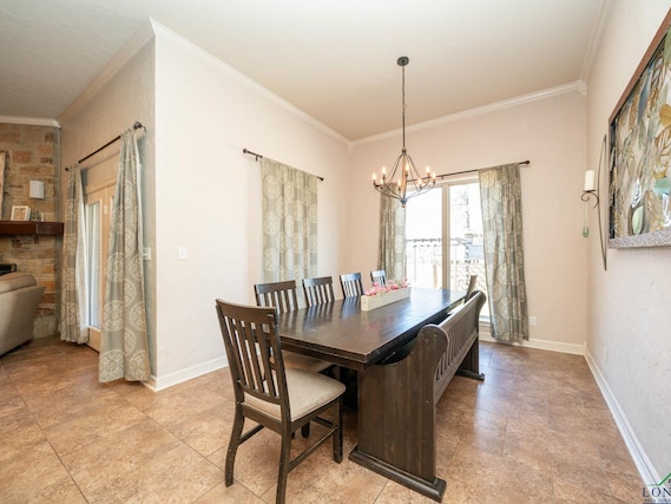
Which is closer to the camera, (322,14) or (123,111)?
(322,14)

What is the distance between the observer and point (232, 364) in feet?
4.87

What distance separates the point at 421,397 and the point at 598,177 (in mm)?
2645

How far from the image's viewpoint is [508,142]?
3501 mm

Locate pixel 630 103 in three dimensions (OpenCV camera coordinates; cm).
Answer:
(173, -87, 161)

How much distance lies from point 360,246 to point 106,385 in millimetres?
3476

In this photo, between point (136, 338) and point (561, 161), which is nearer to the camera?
point (136, 338)

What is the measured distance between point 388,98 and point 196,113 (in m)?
2.17

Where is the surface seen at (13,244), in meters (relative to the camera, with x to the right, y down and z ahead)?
(-4.39, -0.10, 4.10)

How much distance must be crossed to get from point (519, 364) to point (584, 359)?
2.40 ft

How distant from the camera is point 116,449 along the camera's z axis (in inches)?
69.2

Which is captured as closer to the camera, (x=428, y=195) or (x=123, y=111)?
(x=123, y=111)

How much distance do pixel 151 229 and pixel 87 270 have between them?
1678 mm

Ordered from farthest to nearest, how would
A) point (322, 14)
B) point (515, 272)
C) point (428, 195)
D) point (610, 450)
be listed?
point (428, 195), point (515, 272), point (322, 14), point (610, 450)

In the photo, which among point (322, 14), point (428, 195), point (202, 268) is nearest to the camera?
point (322, 14)

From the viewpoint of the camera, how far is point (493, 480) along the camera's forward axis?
1429mm

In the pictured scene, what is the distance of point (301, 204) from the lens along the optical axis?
377cm

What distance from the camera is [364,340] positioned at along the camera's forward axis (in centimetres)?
150

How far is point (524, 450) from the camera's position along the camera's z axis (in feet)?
5.38

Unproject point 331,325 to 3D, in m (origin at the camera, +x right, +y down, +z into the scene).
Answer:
(-0.02, 0.46, 1.82)

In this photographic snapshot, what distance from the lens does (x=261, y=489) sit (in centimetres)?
143

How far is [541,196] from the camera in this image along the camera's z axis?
10.8ft

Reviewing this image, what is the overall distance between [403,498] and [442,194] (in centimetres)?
355
